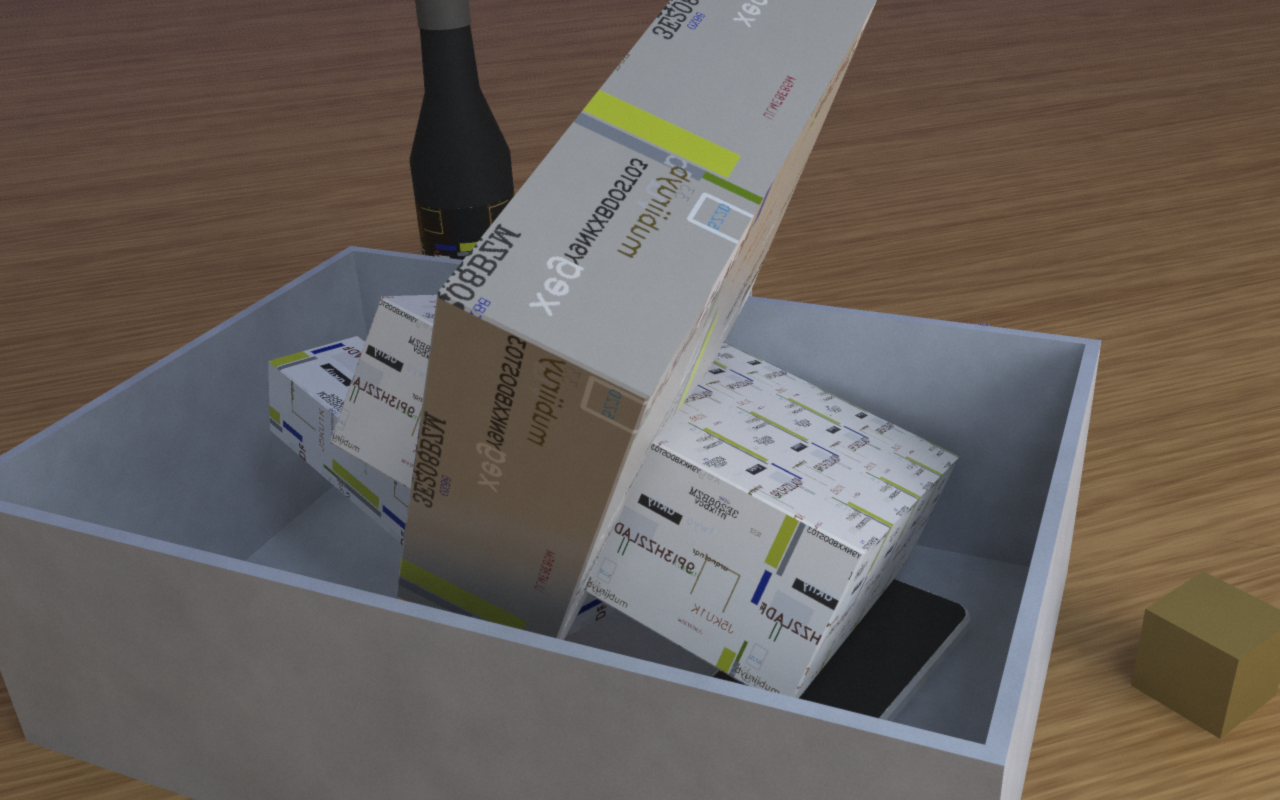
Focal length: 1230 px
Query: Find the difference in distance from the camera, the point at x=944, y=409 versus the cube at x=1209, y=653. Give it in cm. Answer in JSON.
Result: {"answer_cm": 8.7}
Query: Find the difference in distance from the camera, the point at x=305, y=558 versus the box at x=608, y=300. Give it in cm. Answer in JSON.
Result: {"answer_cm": 29.8}
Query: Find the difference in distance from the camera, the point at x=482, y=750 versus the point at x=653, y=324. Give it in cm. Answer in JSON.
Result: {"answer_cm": 8.3}
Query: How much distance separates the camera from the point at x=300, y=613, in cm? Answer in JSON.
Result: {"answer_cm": 39.4}
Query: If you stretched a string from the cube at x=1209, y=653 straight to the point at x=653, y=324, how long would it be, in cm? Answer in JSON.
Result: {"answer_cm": 29.1}
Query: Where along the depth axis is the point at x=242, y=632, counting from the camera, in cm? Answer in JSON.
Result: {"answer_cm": 41.1}
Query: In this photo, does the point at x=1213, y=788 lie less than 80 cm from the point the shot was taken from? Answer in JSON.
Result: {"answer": true}
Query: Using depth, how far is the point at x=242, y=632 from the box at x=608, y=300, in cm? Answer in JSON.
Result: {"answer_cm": 19.2}
